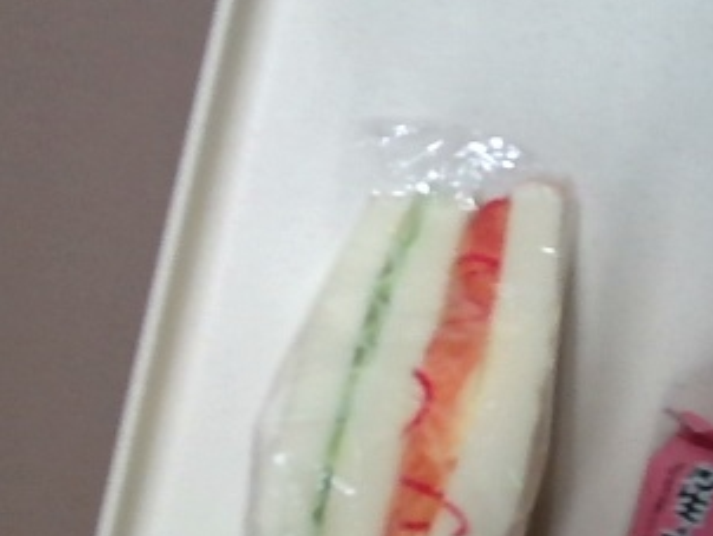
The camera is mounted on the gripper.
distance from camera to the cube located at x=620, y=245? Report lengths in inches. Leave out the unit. Cube not visible.
